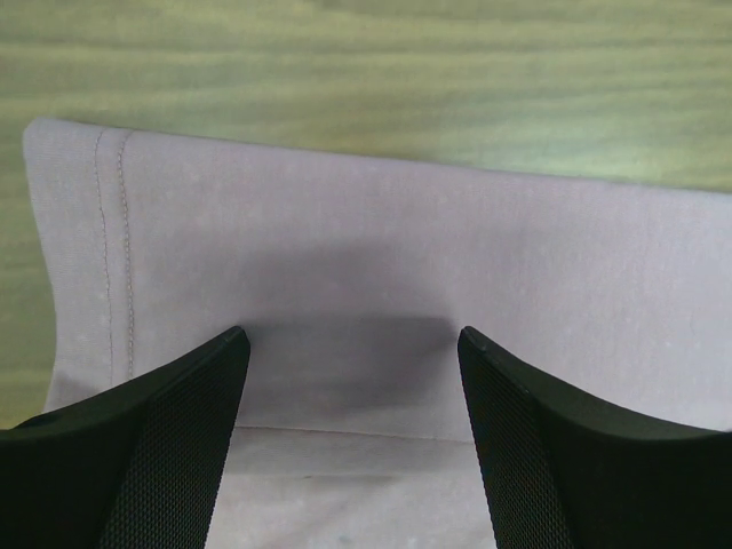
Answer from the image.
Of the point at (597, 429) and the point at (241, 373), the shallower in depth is the point at (597, 429).
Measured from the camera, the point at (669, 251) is 15.6 cm away.
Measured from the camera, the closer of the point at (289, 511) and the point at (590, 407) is the point at (590, 407).
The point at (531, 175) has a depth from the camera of 14.8 cm.
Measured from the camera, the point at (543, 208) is 15.0 cm away.
